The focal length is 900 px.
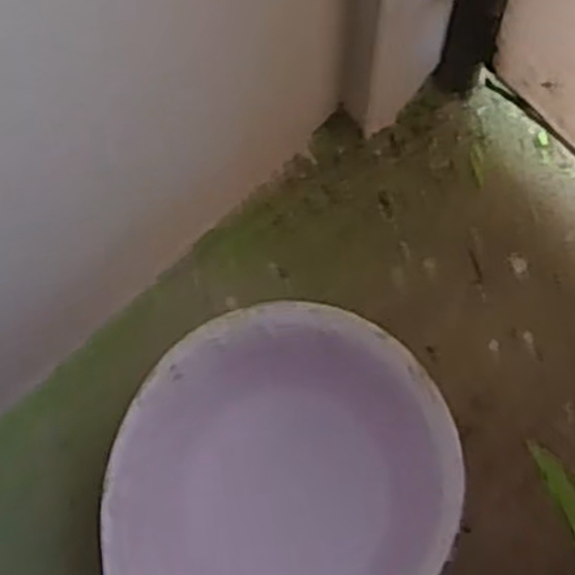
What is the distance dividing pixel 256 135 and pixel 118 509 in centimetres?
33.0

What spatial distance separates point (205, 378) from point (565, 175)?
0.38 m

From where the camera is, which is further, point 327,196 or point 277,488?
point 327,196

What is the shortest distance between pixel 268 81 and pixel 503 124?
0.740 ft

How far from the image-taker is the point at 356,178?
31.30 inches

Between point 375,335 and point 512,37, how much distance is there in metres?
0.24

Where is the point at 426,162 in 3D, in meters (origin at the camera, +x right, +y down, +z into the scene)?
(0.125, -0.112, 0.805)

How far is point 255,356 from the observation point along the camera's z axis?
2.195 ft

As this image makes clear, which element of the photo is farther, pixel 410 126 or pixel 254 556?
pixel 410 126

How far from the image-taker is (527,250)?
2.580 feet

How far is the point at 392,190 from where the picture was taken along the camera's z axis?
796 mm

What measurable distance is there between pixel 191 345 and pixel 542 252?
0.33 m

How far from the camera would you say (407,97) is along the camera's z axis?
2.652ft

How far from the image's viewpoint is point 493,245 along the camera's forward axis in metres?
0.79

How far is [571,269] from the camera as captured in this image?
2.562 ft

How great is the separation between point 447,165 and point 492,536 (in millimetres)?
315

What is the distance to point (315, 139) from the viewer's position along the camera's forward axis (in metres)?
0.81

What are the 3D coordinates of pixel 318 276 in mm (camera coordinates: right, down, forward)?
(27, -10, 782)

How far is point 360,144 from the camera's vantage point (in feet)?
2.65

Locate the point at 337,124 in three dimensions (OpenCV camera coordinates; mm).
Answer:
(46, -150, 822)

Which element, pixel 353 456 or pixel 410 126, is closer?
pixel 353 456
